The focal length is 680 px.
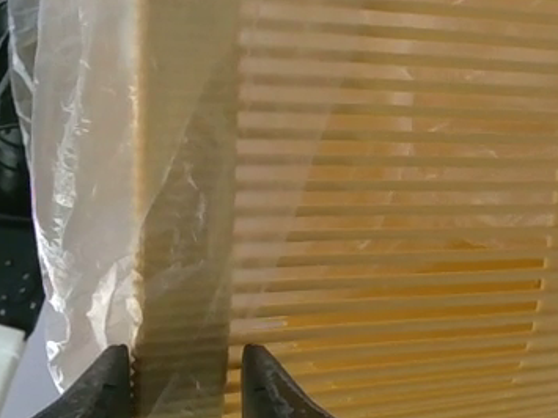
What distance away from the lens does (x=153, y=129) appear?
131 millimetres

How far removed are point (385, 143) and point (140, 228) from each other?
58 mm

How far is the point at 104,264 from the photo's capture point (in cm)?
14.6

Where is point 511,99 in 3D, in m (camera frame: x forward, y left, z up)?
(0.166, -0.053, 0.025)

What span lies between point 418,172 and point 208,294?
5.6 cm

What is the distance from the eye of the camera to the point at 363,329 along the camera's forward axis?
16.1 cm

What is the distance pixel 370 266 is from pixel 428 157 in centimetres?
2.8

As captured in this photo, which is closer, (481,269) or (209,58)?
(209,58)

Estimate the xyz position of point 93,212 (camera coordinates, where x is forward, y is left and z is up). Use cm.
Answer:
(14.7, 4.1, -0.1)

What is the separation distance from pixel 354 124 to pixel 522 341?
0.077m

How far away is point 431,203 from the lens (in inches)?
6.36

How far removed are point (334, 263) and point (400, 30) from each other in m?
0.052

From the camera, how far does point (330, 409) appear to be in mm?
165

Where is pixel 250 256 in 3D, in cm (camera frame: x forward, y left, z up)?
(14.3, 0.6, -1.0)

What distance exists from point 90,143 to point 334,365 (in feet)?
0.249

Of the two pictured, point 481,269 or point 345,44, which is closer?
point 345,44

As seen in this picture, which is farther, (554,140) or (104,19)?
(554,140)

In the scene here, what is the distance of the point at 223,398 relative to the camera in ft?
0.477

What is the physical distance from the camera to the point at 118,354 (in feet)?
0.424

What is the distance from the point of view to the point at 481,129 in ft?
0.539

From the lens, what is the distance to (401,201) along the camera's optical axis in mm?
158
